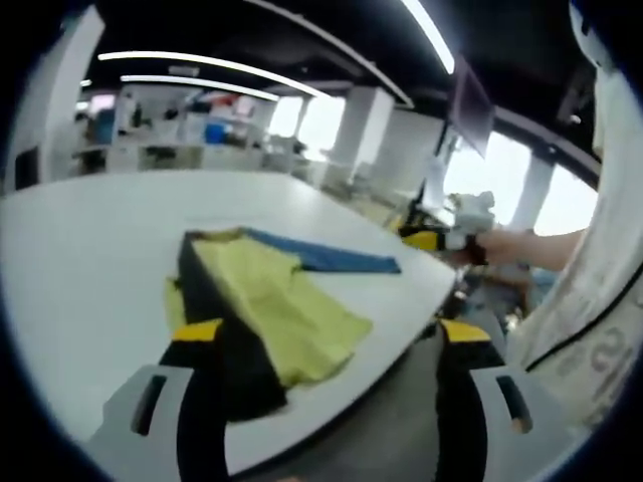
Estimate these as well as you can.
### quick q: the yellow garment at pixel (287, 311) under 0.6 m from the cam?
yes

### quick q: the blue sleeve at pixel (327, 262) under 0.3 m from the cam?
no

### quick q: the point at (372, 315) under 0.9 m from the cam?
yes

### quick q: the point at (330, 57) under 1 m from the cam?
no

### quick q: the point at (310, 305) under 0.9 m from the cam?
yes

